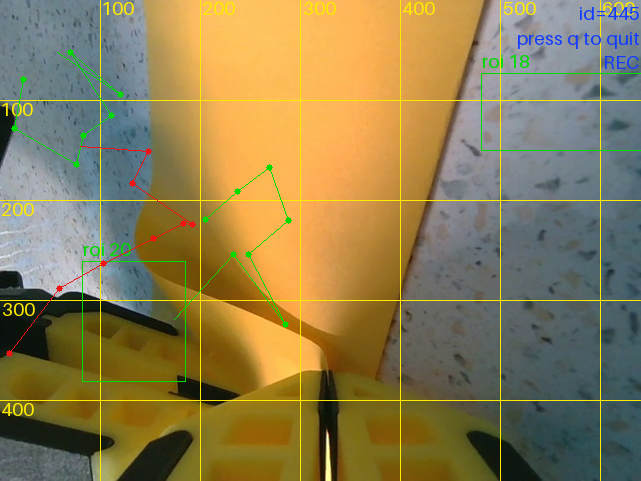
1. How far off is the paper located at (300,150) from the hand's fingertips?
Roughly 56 mm.
